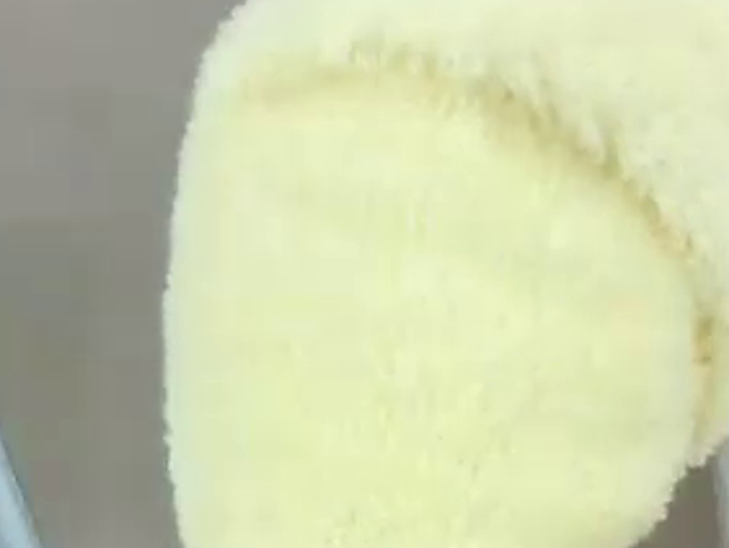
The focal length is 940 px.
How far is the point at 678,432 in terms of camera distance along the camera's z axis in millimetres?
87

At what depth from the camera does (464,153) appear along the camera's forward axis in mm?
80

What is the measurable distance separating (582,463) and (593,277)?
0.058 ft

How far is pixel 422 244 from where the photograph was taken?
81 mm

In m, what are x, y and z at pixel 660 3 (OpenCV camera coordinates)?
(0.027, -0.025, 0.082)

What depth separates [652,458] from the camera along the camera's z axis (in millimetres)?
86

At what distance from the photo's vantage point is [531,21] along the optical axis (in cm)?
8.0

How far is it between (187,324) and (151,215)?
0.300 metres

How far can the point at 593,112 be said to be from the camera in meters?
0.077

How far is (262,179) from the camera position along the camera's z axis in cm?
8.8

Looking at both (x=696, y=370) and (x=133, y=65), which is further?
(x=133, y=65)

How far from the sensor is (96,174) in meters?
0.383

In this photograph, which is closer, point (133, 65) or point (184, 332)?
point (184, 332)

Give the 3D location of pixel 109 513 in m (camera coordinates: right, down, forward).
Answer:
(-0.119, 0.110, 0.415)

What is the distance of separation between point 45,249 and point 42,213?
0.052 feet

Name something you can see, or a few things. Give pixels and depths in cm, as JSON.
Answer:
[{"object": "yellow towel", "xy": [479, 347], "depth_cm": 8.2}]
